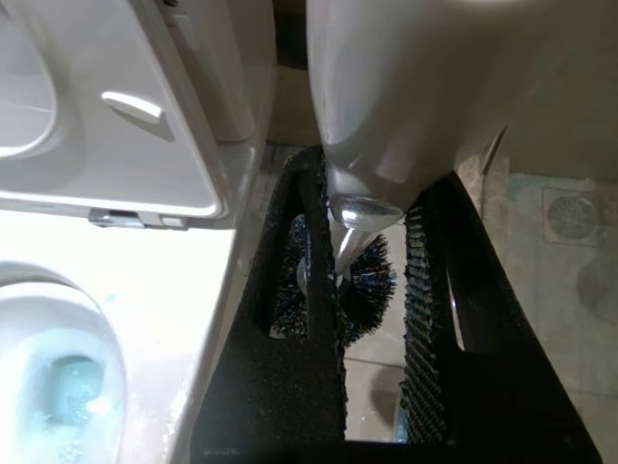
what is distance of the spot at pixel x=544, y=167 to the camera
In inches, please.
37
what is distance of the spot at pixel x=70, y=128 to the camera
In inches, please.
18
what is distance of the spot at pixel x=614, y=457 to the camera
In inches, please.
33
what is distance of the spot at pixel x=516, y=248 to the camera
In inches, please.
38
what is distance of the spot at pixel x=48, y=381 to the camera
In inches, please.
28
